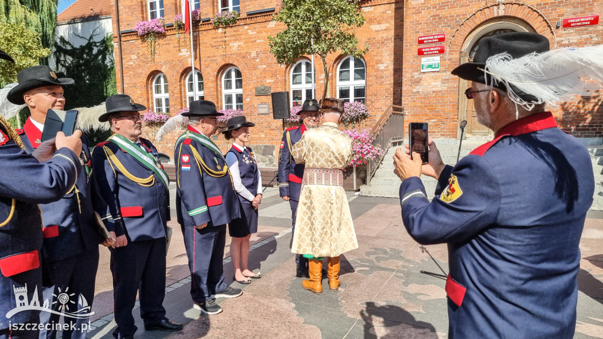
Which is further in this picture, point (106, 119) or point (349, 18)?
point (349, 18)

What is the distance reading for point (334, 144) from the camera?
374 cm

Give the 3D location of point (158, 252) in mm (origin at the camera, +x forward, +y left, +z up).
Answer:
(3166, 1232, -714)

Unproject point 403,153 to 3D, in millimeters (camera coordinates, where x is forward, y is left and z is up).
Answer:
(1756, -489, 75)

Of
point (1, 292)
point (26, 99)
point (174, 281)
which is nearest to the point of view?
point (1, 292)

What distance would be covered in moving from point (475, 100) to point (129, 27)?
18.1 meters

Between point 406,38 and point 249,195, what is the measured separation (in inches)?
350

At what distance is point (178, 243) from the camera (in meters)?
5.80

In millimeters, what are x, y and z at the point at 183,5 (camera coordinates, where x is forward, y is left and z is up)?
(14117, 4542, 6331)

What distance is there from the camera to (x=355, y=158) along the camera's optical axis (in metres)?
9.44

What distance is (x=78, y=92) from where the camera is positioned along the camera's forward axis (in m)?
18.7

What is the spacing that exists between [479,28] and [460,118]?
2538mm

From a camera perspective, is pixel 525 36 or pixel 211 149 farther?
pixel 211 149

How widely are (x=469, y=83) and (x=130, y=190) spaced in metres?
10.4

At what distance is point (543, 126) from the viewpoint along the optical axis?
4.52 ft

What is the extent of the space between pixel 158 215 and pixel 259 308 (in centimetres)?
133

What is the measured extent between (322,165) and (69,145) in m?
2.36

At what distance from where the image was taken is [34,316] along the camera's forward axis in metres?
1.83

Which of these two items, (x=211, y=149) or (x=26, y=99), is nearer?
(x=26, y=99)

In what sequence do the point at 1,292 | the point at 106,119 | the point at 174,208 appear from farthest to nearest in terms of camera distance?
the point at 174,208, the point at 106,119, the point at 1,292

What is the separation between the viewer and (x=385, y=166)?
10.3 metres

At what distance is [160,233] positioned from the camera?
121 inches

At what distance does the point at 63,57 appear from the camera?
1933cm
